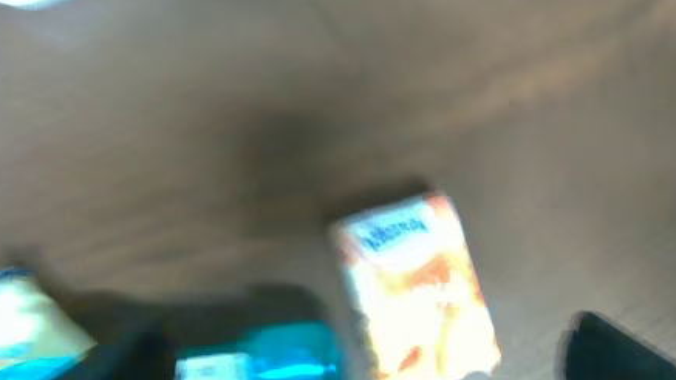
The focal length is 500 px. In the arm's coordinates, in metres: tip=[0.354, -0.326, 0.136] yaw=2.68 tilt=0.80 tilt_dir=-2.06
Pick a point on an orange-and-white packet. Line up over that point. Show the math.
Orange-and-white packet: at (399, 241)
Where the gripper would land: (351, 343)
Offset right in the image ≈ 0.019 m
Offset up in the image ≈ 0.041 m
Image right, in the arm's axes = (cos(yaw), sin(yaw)) = (cos(2.68), sin(2.68)) = (-0.895, 0.445)
Image up, in the arm's axes = (-sin(yaw), cos(yaw)) = (-0.445, -0.895)
Move = offset right × image right + offset up × image up = 0.019 × (-0.895, 0.445) + 0.041 × (-0.445, -0.895) = (-0.035, -0.028) m
Target = tip + move = (0.354, -0.326) + (-0.035, -0.028) = (0.319, -0.354) m
Length of the move = √((-0.035)² + (-0.028)²) = 0.045 m
Lined up to begin with (within 0.02 m)? 0.045 ≥ 0.02, so no
